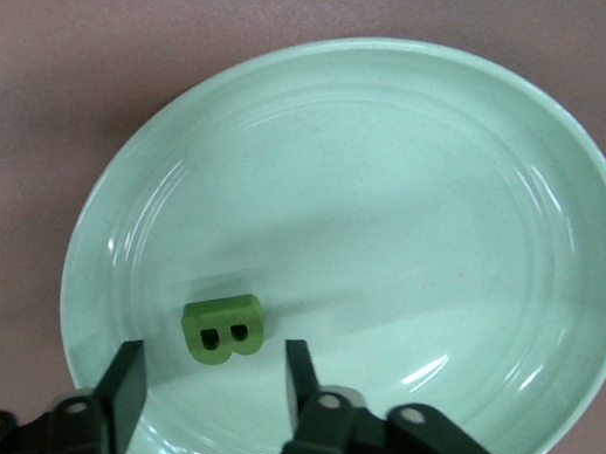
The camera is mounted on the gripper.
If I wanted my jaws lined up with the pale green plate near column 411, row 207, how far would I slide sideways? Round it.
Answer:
0.07 metres right
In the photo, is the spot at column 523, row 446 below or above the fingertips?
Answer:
below
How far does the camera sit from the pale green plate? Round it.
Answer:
0.17 metres
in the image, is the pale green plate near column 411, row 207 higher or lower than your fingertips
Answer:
higher
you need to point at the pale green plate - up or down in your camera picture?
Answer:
up
